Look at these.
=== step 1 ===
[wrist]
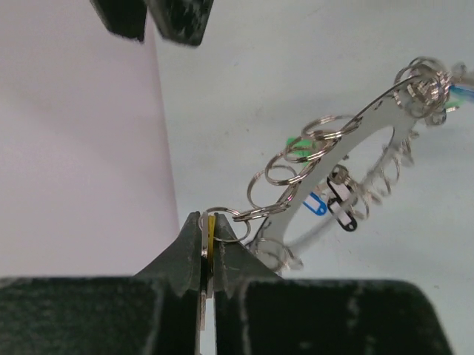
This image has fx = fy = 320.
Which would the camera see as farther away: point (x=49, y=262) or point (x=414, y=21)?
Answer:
Point (x=49, y=262).
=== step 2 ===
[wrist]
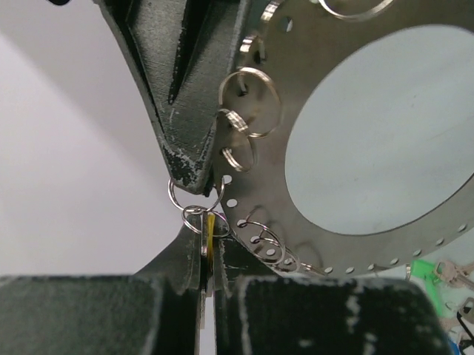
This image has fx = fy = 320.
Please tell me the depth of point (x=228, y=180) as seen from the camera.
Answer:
~123 millimetres.
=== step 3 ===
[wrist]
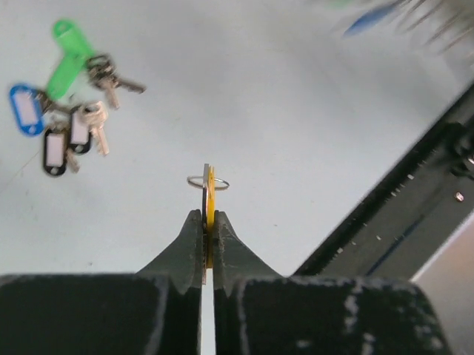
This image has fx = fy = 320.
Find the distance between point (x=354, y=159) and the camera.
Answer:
~409 millimetres.
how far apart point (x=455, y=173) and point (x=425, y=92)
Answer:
~119 millimetres.
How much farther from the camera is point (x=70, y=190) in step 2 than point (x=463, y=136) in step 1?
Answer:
285 millimetres.
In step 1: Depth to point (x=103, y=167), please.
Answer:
~607 millimetres.
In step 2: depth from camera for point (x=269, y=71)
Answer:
~110 millimetres.
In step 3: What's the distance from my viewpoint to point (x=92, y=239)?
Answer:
~327 millimetres.
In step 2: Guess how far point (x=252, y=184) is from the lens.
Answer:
~126 millimetres.
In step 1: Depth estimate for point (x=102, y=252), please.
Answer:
~614 millimetres.
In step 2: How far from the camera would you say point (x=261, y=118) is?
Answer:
~116 millimetres.
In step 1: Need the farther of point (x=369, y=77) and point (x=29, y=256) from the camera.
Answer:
Point (x=29, y=256).
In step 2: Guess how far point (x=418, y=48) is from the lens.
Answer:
~448 millimetres.
